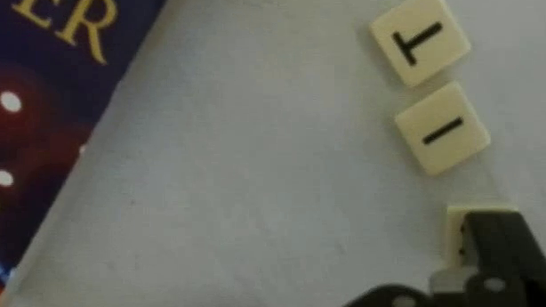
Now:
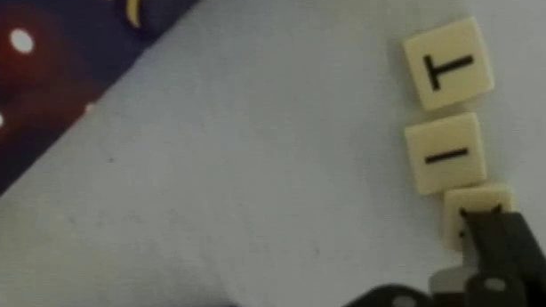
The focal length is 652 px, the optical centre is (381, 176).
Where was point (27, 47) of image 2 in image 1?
[16, 107]
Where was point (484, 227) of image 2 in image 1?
on the gripper
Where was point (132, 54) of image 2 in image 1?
[107, 91]
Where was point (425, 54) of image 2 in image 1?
[393, 32]
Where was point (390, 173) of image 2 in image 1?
[393, 158]
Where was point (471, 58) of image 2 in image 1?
[439, 25]
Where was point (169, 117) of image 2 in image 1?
[173, 150]
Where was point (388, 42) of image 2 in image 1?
[356, 30]
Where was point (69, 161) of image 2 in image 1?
[96, 211]
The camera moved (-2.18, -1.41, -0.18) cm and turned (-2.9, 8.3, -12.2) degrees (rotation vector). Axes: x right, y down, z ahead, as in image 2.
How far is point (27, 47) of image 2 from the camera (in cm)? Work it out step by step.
In image 1: (16, 107)
Lens distortion: small
With the camera's turn undone = (16, 107) rotated by (2.9, -8.3, 12.2) degrees = (-94, -30)
Disparity in x = -94 - 27 = -121 px
Pixels from centre = -94 - 381 = -475 px
Depth = (focal length * move right - pixels from centre * move ahead) / disparity = (652 * (-2.18) - (-475) * (-0.18)) / (-121) = (-1421.36 - 85.5) / (-121) = -1506.86 / (-121) = 12.5 cm
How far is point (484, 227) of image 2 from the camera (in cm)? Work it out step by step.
In image 1: it moves with the camera, so can't triangulate
Estimated depth: about 15.7 cm
